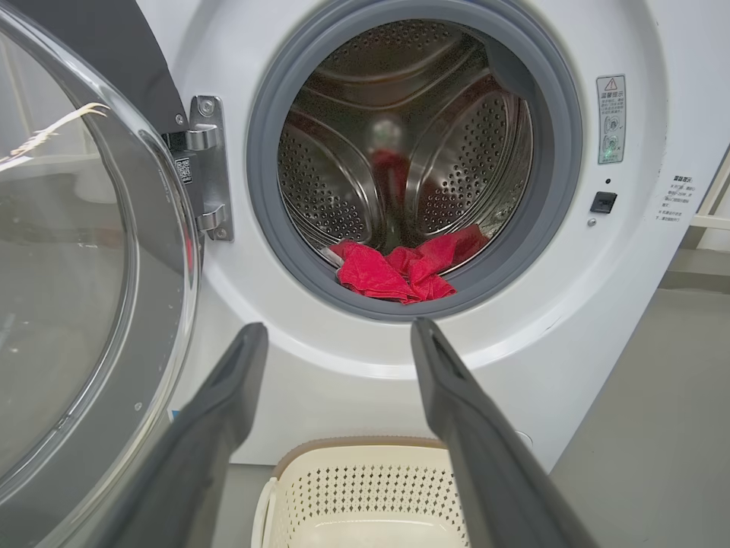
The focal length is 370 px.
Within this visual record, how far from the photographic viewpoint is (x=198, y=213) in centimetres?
32.4

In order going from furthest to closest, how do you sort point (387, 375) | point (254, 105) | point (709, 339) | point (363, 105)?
point (709, 339), point (363, 105), point (387, 375), point (254, 105)

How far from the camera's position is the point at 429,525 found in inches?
20.04

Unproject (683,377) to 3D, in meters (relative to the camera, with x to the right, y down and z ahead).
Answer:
(0.731, 0.239, 0.862)

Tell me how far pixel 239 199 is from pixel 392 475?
1.310 feet

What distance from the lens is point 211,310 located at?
407mm

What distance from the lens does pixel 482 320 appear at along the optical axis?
45.5 centimetres

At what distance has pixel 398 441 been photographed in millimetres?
484

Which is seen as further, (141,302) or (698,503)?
(698,503)

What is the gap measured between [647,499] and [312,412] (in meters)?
0.55

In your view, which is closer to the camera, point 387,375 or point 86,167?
point 86,167

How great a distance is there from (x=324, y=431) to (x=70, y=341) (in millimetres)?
359

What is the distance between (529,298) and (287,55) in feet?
1.18

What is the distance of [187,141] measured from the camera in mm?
305

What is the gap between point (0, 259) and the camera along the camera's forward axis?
177mm

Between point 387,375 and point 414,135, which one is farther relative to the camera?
point 414,135

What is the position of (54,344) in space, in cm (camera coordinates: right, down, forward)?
(-19.4, 4.4, 22.1)

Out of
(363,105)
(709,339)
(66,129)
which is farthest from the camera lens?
(709,339)

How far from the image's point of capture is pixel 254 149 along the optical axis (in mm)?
342

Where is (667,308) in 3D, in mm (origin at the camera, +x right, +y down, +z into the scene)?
(922, 106, 1148)

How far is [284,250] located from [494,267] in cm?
23.7

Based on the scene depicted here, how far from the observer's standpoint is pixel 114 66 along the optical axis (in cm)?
21.5

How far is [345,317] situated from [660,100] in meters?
0.37
